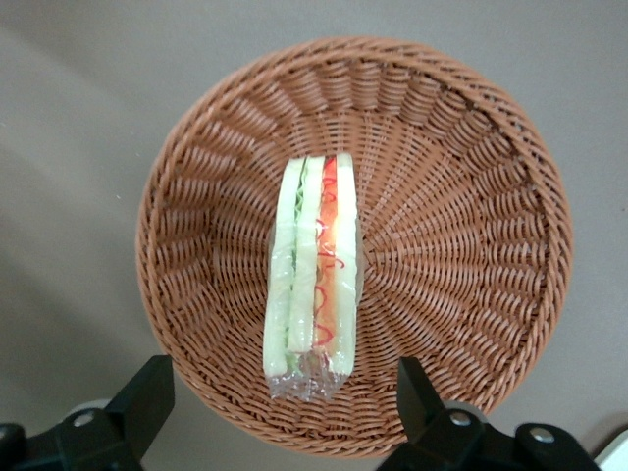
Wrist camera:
> Please tell me the depth of the sandwich at <312, 274> as seen from the camera. Answer in mm.
213
> Please report the distance between the lens and the spot at pixel <532, 448>. Answer in mm.
91
> How far into the scene is the spot at pixel <447, 204>, counting from the camera (mm)?
286
> Which is at less depth: the spot at pixel <462, 83> or the spot at pixel <571, 149>?
spot at pixel <462, 83>
> From where the camera sits, does the spot at pixel <36, 432> lie nearer than the spot at pixel <143, 249>? Return a boolean.
false
> Tell me the distance from the viewpoint to the basket at <461, 245>. Answer in mm.
290
